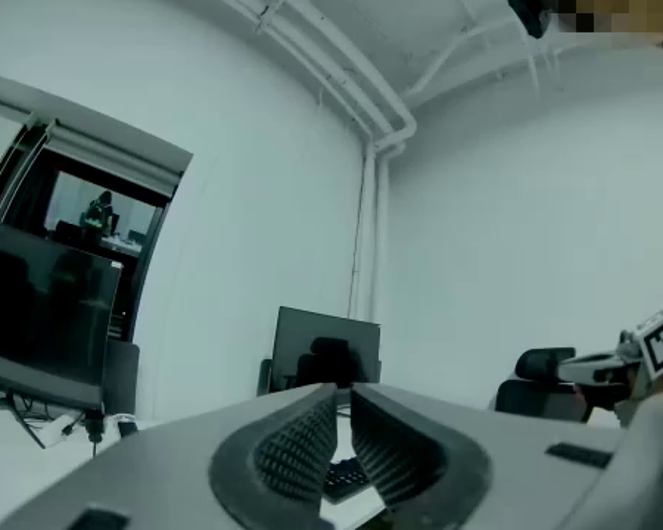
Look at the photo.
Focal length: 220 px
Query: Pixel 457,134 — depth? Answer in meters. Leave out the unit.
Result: 1.6
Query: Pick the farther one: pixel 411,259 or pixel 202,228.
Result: pixel 411,259
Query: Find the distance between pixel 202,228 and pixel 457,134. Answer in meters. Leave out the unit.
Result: 2.0
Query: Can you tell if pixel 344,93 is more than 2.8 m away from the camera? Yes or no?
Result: No
